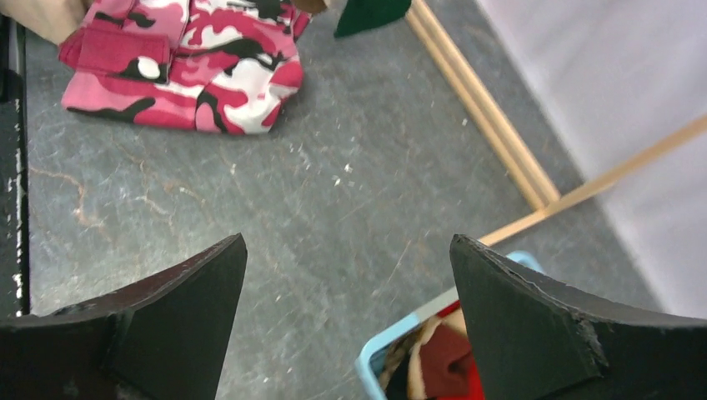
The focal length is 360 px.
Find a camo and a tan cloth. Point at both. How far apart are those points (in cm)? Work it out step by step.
Camo: pixel (185, 64), depth ≈ 44.4 cm
Tan cloth: pixel (55, 28), depth ≈ 44.3 cm
Gap in the image plane ≈ 16.7 cm
Depth gap = 44.4 − 44.3 = 0.1 cm
Straight-line distance = √(gap in the image plane² + depth gap²) = √(16.7² + 0.1²) = 16.7 cm
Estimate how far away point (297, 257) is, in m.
0.410
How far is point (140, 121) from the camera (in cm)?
42.4
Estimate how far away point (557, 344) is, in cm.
7.3
